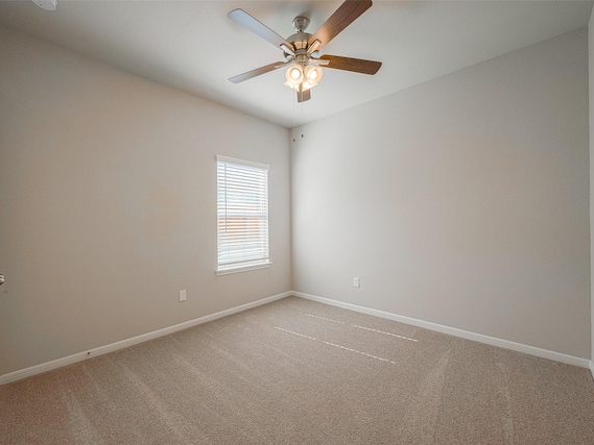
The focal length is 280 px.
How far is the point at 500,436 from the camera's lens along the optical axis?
1.69 meters

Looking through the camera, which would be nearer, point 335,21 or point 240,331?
point 335,21

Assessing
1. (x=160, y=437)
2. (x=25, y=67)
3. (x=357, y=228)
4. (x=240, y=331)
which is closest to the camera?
(x=160, y=437)

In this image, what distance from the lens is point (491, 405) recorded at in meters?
1.95

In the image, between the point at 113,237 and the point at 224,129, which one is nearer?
the point at 113,237

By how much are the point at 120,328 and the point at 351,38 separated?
3382 mm

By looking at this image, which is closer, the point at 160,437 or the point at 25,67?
the point at 160,437

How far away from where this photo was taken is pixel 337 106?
3.82m

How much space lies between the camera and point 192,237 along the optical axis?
10.8 feet

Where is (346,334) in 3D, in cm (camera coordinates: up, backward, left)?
(-121, -310, -52)

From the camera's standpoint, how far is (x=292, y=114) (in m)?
4.03

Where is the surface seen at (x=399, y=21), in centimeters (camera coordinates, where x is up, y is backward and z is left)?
(155, -224, -78)

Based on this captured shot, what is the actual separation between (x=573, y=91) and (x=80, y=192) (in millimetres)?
4269

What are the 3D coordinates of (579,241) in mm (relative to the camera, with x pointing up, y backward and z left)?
(-155, -2454, -2307)

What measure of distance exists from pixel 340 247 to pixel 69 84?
3432 millimetres

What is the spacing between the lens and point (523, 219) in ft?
8.85

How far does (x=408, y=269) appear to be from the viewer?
134 inches

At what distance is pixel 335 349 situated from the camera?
2.74m

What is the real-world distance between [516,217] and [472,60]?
156cm

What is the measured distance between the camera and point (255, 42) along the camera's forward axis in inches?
95.1

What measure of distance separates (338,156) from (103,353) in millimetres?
3507

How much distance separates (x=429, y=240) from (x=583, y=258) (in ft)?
3.88

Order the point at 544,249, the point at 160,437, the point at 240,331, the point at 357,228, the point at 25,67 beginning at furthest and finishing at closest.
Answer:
1. the point at 357,228
2. the point at 240,331
3. the point at 544,249
4. the point at 25,67
5. the point at 160,437
